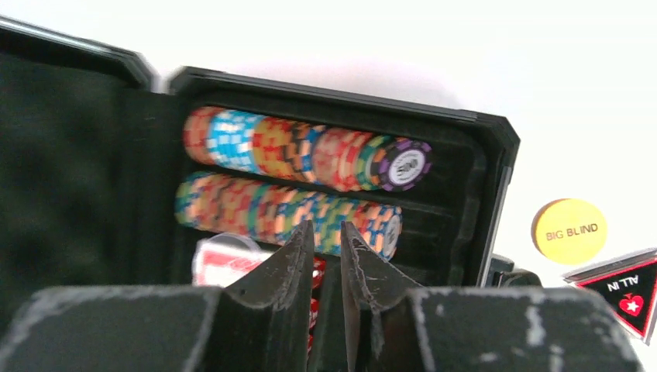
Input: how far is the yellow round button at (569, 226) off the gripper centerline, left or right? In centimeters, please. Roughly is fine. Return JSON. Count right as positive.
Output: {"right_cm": 17}
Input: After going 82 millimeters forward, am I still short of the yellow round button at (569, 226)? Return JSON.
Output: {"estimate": false}
